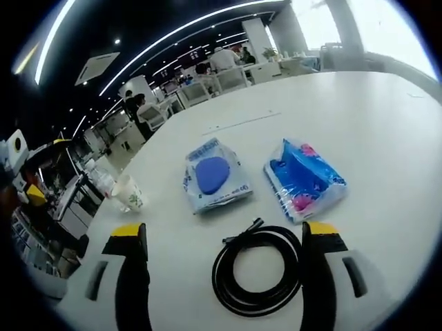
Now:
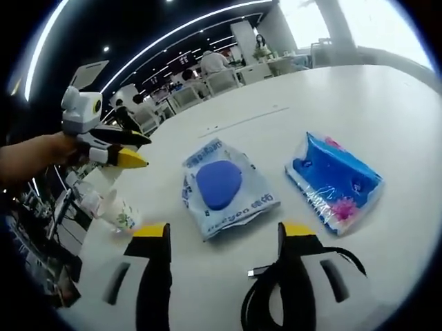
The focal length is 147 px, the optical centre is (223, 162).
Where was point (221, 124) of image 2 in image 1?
[222, 124]
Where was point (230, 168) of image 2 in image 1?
[221, 163]
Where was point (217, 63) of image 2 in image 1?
[228, 60]
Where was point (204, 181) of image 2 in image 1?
[201, 172]
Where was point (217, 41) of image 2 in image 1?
[228, 36]
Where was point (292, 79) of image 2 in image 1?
[294, 84]
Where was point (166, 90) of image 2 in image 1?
[175, 83]
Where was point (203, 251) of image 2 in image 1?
[194, 224]
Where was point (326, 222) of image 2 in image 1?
[287, 211]
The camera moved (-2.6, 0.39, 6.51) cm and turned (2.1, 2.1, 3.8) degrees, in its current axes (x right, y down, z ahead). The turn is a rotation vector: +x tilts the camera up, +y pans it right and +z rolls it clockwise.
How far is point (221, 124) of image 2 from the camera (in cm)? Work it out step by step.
Match in image 1: (222, 124)
Lens distortion: small
Without the rotation = (222, 124) rotated by (-2.1, -2.1, -3.8) degrees = (214, 130)
Disparity in x = 214 - 221 = -7 px, too small to triangulate
Estimated depth ≈ 46.5 cm
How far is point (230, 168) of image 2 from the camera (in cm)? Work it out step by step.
Match in image 1: (221, 163)
Lens distortion: small
Without the rotation = (221, 163) rotated by (-2.1, -2.1, -3.8) degrees = (216, 169)
Disparity in x = 216 - 230 = -14 px
Pixels from centre = 216 - 223 = -7 px
Depth = (focal length · move right - pixels from centre · move ahead) / disparity = (147 · (-2.6) - (-7) · 6.51) / (-14) = (-382.2 - (-45.57)) / (-14) = -336.63 / (-14) = 24.0 cm
